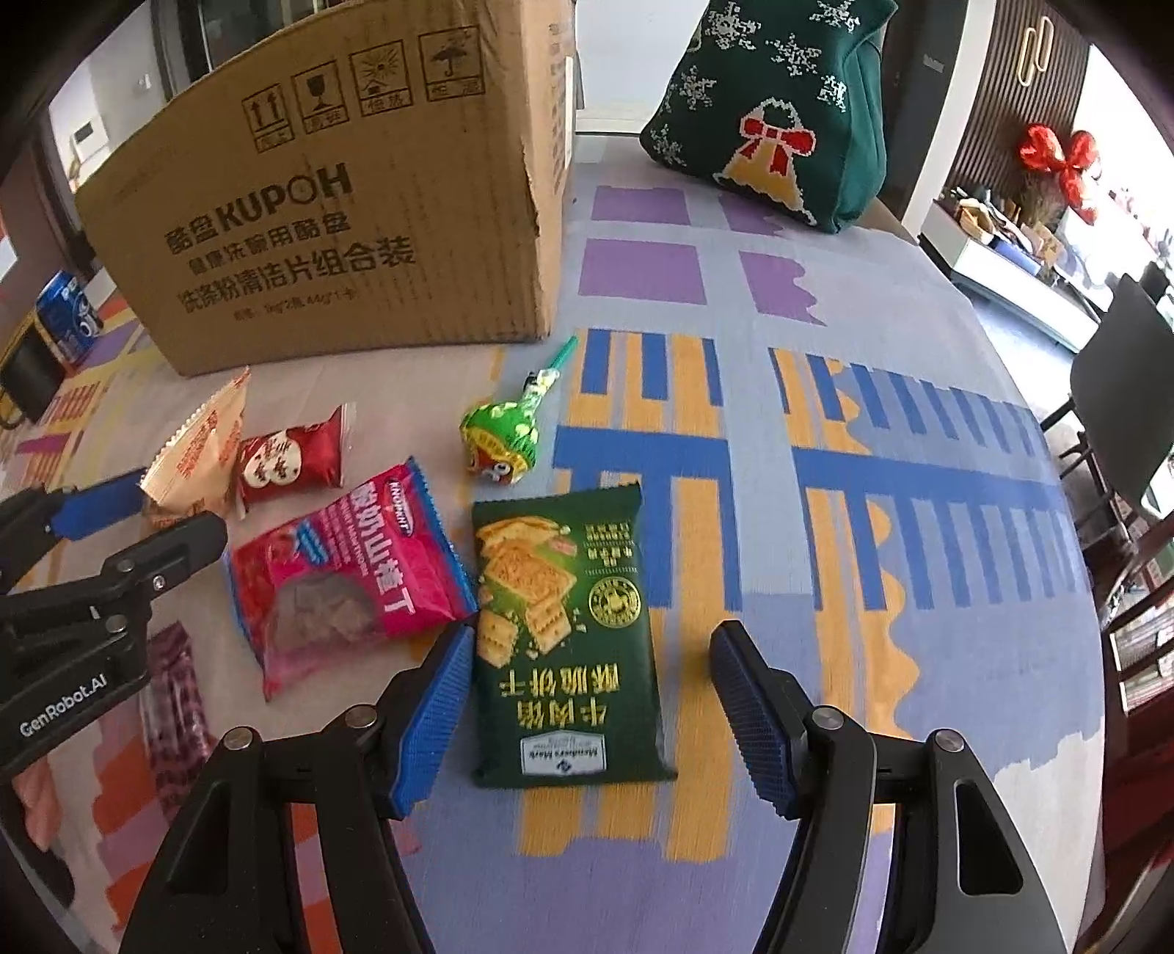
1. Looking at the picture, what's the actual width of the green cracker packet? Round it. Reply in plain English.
Width-wise, the green cracker packet comes in at 5 cm.
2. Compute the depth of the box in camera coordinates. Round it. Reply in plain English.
The box appears at a camera distance of 10 cm.
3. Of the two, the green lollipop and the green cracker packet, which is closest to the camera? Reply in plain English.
Of the green lollipop and the green cracker packet, the shallower in depth is the green cracker packet.
